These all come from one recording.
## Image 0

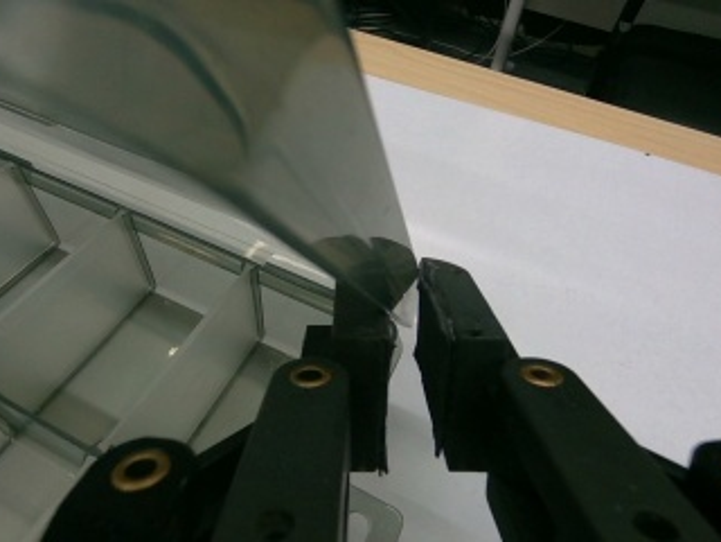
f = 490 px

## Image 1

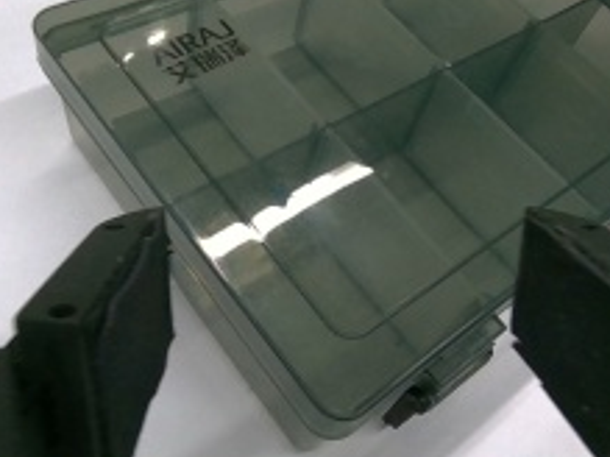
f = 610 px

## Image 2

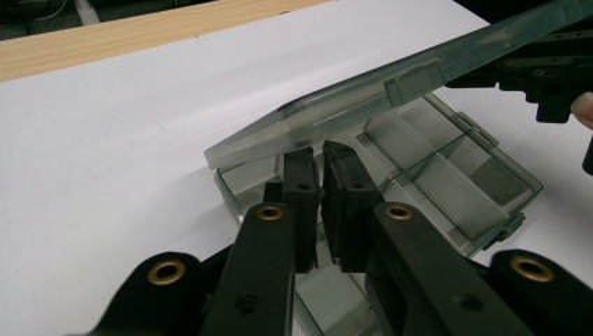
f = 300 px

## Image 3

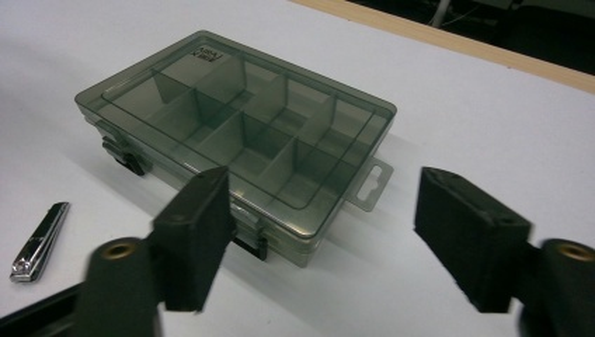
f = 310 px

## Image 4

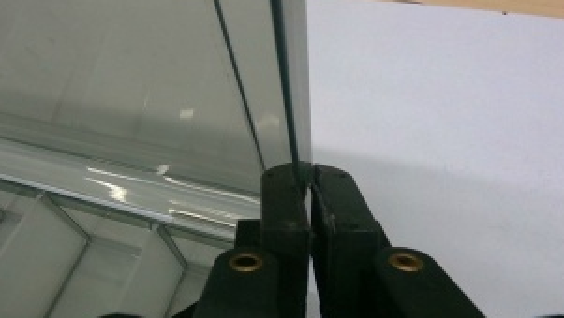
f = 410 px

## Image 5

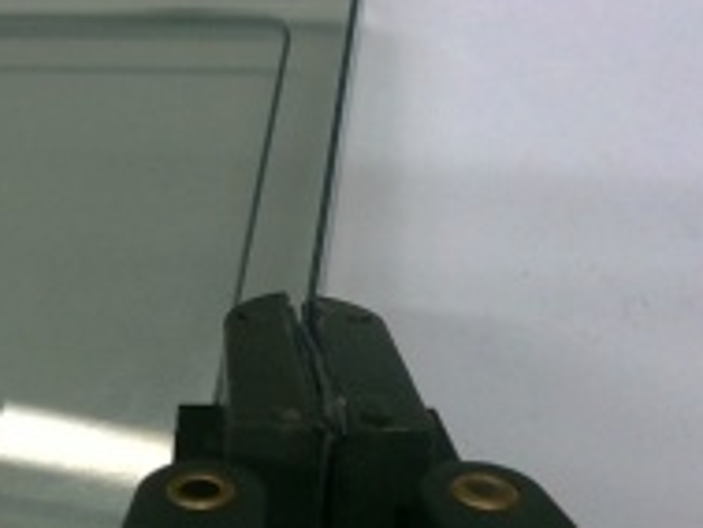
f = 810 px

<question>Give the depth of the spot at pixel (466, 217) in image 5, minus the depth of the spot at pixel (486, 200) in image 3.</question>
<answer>3.1 inches.</answer>
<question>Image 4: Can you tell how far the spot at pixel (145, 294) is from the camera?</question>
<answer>5.5 inches.</answer>
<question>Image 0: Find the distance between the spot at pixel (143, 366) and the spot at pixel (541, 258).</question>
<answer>6.6 inches.</answer>
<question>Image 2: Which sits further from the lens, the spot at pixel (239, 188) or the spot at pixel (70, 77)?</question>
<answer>The spot at pixel (70, 77).</answer>
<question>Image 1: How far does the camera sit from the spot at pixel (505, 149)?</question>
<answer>7.2 inches.</answer>
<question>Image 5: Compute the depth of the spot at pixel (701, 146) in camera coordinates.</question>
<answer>6.3 inches.</answer>
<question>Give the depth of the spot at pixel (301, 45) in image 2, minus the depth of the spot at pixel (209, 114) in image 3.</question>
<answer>3.8 inches.</answer>
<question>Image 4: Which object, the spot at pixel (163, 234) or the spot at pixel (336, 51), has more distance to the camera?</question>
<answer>The spot at pixel (336, 51).</answer>
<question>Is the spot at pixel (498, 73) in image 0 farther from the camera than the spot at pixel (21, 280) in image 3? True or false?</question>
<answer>True.</answer>
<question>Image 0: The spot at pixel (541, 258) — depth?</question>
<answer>8.6 inches.</answer>
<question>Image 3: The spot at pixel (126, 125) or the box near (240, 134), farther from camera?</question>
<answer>The box near (240, 134).</answer>
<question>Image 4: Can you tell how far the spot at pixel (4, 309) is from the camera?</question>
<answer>5.5 inches.</answer>
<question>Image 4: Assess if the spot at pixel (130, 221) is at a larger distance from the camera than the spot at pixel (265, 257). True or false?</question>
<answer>True.</answer>
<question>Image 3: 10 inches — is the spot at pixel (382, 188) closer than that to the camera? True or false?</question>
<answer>True.</answer>
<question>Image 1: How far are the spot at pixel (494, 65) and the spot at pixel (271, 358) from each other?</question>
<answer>5.4 inches.</answer>
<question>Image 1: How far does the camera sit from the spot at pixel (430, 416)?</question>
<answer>6.8 inches.</answer>
